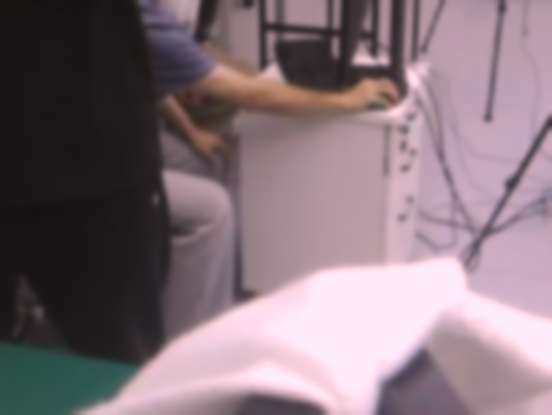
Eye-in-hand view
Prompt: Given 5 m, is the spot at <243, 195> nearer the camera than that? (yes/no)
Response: Yes.

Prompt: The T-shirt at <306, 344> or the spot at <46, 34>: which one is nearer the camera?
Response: T-shirt at <306, 344>

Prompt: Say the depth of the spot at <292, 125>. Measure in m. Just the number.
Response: 2.24

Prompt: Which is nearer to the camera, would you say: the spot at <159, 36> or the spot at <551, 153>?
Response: spot at <159, 36>

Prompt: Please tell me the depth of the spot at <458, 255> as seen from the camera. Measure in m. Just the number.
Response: 2.64

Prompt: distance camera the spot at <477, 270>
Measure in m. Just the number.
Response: 2.60

